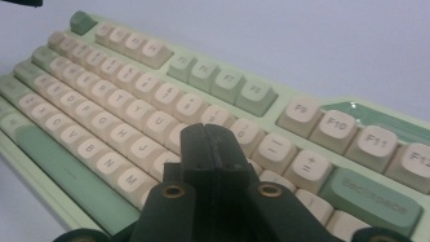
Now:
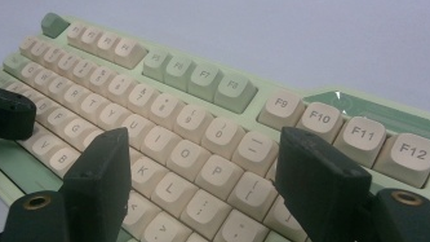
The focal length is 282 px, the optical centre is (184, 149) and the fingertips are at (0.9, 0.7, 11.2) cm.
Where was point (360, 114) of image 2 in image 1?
[374, 123]
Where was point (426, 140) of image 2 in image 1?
out of view
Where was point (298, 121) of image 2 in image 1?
[316, 126]
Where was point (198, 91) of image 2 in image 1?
[221, 93]
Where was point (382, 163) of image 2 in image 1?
[393, 169]
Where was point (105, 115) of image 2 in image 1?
[131, 110]
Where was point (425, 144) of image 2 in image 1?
out of view
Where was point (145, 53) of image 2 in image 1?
[170, 55]
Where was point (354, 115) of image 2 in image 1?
[368, 124]
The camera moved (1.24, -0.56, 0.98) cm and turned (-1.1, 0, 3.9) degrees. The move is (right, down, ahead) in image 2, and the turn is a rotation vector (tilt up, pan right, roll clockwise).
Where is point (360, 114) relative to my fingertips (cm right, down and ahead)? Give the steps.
Same point in image 1: (374, 123)
Lens distortion: small
Corrected for the turn = (374, 123) rotated by (1.1, 0, -3.9) degrees = (372, 105)
Disparity in x = 372 − 360 = 12 px
Pixels from centre = 372 − 184 = 188 px
Depth = (focal length × move right − pixels from centre × move ahead) ÷ disparity = (282 × 1.24 − 188 × 0.98) ÷ 12 = (349.68 − 184.24) ÷ 12 = 165.44 ÷ 12 = 13.8 cm
Right of the camera = (x − centre x) × depth ÷ focal length = (360 − 184) × 13.8 ÷ 282 = 8.6 cm
Down from the camera = (y − centre y) × depth ÷ focal length = (114 − 149) × 13.8 ÷ 282 = -1.7 cm
From the fingertips = (right, down, depth) − fingertips = (8.6, -1.7, 13.8) − (0.9, 0.7, 11.2) = (7.7, -2.4, 2.6) cm
Would closing now pinch that exact spot? no
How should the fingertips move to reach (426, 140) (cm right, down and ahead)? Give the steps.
Same point in image 1: out of view, so can't triangulate
Estimated depth ≈ 11.1 cm
Right of the camera ≈ 9.7 cm
Down from the camera ≈ -0.4 cm
From the fingertips = (right, down, depth) − fingertips = (9.7, -0.4, 11.1) − (0.9, 0.7, 11.2) = (8.8, -1.1, -0.1) cm
Would closing now pinch that exact spot? no
